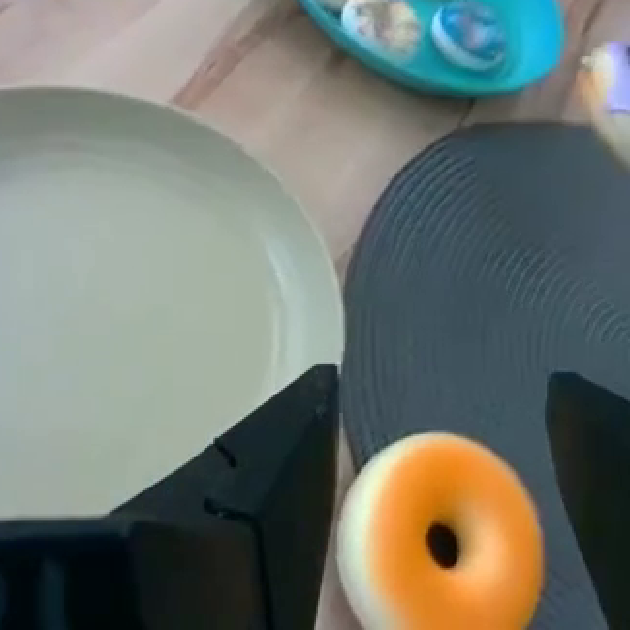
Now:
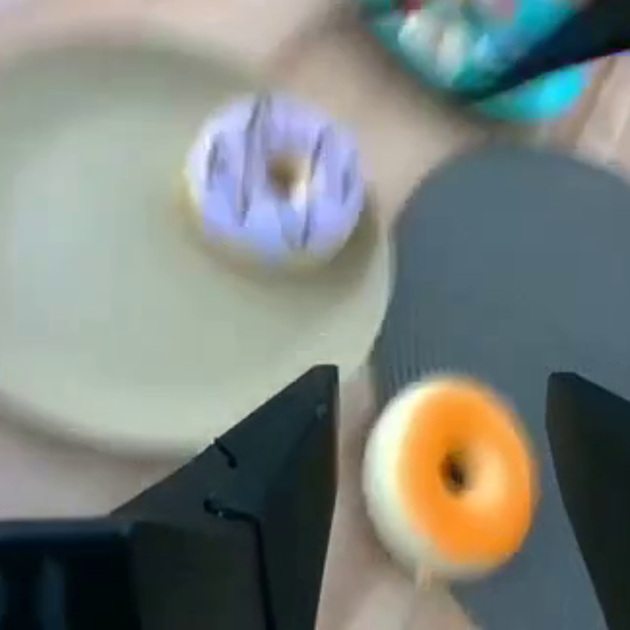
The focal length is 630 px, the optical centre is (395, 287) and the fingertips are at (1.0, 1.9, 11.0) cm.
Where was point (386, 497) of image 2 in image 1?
[363, 582]
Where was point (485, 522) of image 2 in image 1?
[486, 596]
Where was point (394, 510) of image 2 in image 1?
[371, 593]
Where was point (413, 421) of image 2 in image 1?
[390, 486]
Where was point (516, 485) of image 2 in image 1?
[523, 550]
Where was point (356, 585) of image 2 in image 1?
out of view
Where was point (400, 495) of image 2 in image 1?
[377, 575]
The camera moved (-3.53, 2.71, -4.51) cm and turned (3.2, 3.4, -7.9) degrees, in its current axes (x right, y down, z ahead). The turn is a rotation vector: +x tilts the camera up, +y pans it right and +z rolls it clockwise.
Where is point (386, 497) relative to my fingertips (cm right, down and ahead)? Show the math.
Match in image 1: (363, 582)
Lens distortion: small
With the camera's turn undone = (363, 582) rotated by (-3.2, -3.4, 7.9) degrees = (280, 618)
Shift in y = 618 - 497 = 121 px
Pixels from centre = 618 - 287 = 331 px
Depth = (focal length × move down - pixels from centre × move ahead) / shift = (630 × 2.71 - 331 × (-4.51)) / 121 = (1707.3 - (-1492.81)) / 121 = 3200.11 / 121 = 26.4 cm
Right of the camera = (x - centre x) × depth / focal length = (386 - 395) × 26.4 / 630 = -0.4 cm
Down from the camera = (y - centre y) × depth / focal length = (497 - 287) × 26.4 / 630 = 8.8 cm
From the fingertips = (right, down, depth) - fingertips = (-0.4, 8.8, 26.4) - (1.0, 1.9, 11.0) = (-1.4, 6.9, 15.4) cm
Between the fingers? no
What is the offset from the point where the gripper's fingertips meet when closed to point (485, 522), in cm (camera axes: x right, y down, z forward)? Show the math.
Match in image 1: (486, 596)
Lens distortion: small
With the camera's turn undone = (486, 596) rotated by (-3.2, -3.4, 7.9) degrees = (404, 647)
Shift in y = 647 - 522 = 125 px
Pixels from centre = 647 - 287 = 360 px
Depth = (focal length × move down - pixels from centre × move ahead) / shift = (630 × 2.71 - 360 × (-4.51)) / 125 = (1707.3 - (-1623.6)) / 125 = 3330.9 / 125 = 26.6 cm
Right of the camera = (x - centre x) × depth / focal length = (485 - 395) × 26.6 / 630 = 3.8 cm
Down from the camera = (y - centre y) × depth / focal length = (522 - 287) × 26.6 / 630 = 9.9 cm
From the fingertips = (right, down, depth) - fingertips = (3.8, 9.9, 26.6) - (1.0, 1.9, 11.0) = (2.8, 8.0, 15.6) cm
Between the fingers? no
